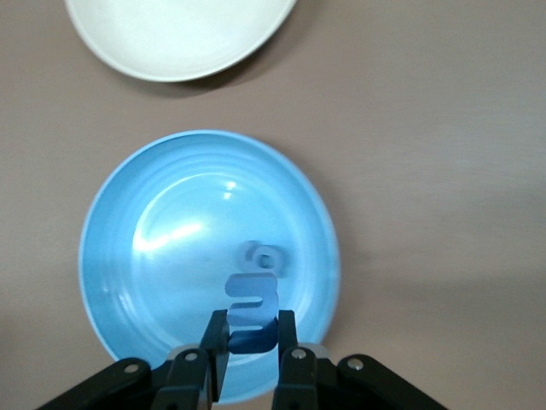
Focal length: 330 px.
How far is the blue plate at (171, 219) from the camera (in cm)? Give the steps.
Physical size ~ 20.3 cm
Opposite edges: (80, 263), (332, 224)
Size in the image = sqrt((332 - 80)**2 + (263 - 224)**2) = 255 px
Depth = focal length * physical size / size in the image = 330 * 20.3 / 255 = 26.3 cm
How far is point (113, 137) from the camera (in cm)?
29.1
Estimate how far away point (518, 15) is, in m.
0.238
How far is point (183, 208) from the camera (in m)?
0.275
